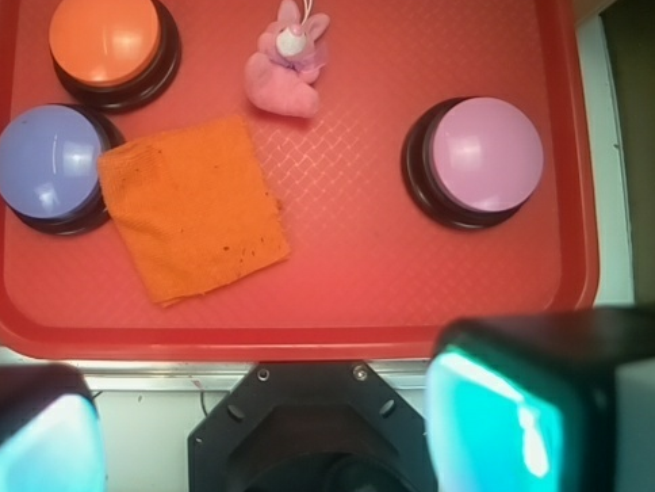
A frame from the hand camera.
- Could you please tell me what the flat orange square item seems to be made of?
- It seems to be made of woven fabric.
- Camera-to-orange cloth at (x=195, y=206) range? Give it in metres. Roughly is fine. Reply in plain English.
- Relative to the camera, the orange cloth at (x=195, y=206) sits at a depth of 0.26 metres.
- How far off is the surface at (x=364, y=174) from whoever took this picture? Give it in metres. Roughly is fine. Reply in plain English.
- In camera coordinates, the surface at (x=364, y=174) has a depth of 0.30 metres.
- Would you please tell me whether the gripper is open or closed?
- It is open.
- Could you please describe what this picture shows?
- A red tray holds three round, dome-topped buttons in orange, blue and pinkish purple, along with a folded orange cloth and a small pink plush toy, with parts of a gripper visible at the bottom.
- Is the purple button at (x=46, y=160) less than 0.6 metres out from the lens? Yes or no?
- yes
